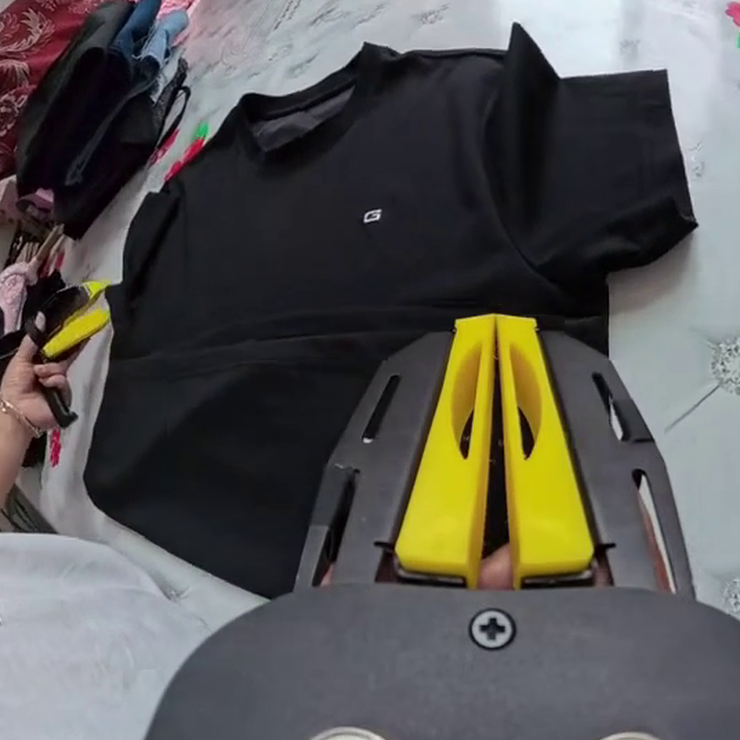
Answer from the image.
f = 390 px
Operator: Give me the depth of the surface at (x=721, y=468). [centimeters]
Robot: 14.8 centimeters
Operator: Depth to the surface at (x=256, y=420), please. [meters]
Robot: 0.315 meters
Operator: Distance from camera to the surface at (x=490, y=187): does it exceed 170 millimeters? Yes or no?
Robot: yes
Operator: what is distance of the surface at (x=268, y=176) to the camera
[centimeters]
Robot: 38.2 centimeters
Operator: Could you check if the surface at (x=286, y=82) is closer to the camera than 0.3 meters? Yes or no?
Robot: no
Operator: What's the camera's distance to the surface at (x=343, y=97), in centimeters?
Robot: 36.1 centimeters
